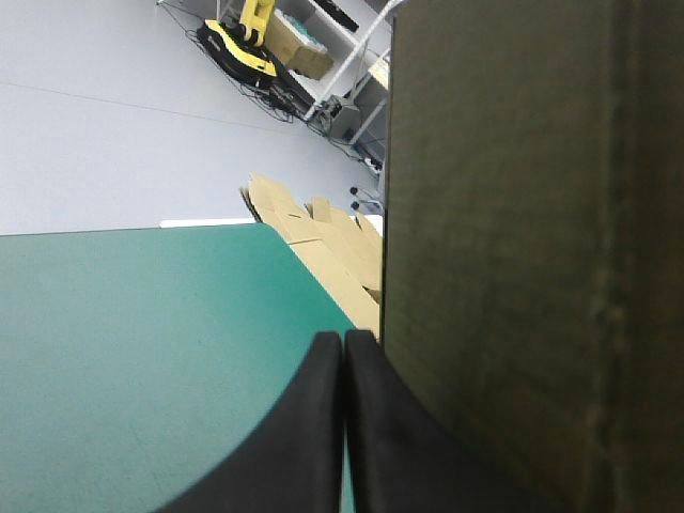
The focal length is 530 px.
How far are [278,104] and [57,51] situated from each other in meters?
1.448

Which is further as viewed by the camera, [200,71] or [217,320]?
[200,71]

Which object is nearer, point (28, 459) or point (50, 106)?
point (28, 459)

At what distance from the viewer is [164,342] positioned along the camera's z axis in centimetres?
62.4

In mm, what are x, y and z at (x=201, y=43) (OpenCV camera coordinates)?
(-847, -1165, 3309)

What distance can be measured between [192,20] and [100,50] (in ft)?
4.265

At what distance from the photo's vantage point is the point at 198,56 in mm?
3197

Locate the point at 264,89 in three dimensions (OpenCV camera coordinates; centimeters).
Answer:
(-47.1, -91.1, 341.7)

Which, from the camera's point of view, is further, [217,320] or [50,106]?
[50,106]

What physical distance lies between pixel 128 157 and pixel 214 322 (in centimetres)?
148.6

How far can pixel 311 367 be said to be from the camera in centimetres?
9.8

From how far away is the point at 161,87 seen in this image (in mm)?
2588

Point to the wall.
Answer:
(513, 214)

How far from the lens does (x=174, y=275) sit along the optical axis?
0.720 metres

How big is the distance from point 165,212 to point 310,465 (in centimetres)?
191.3

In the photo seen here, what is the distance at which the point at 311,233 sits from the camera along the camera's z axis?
140.1 centimetres

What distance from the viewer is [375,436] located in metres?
0.075

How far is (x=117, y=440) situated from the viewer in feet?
1.658
